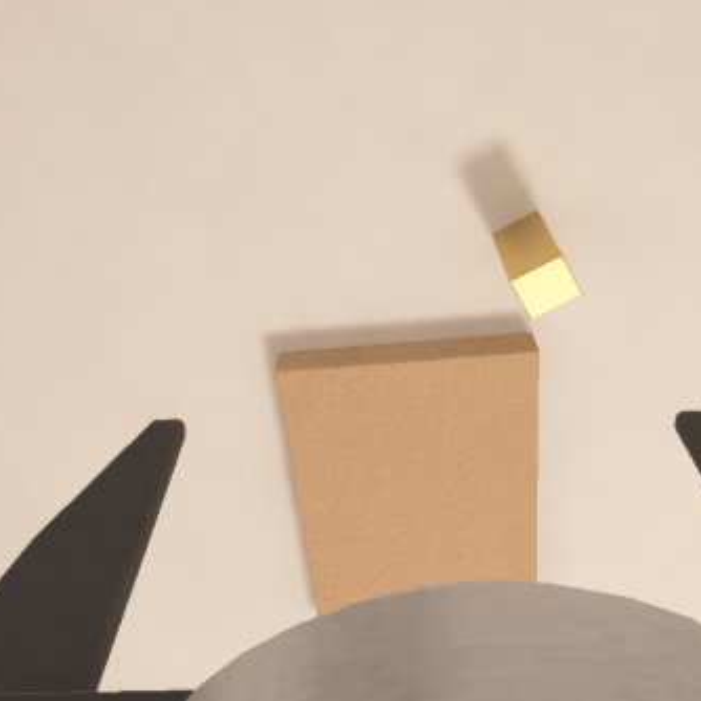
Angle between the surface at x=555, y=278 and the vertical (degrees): 90
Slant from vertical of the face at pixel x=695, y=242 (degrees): 90
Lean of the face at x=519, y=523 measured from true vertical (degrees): 90
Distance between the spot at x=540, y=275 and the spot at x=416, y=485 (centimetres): 16.3
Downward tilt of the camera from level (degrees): 58
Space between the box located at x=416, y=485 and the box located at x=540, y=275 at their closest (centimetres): 3.9
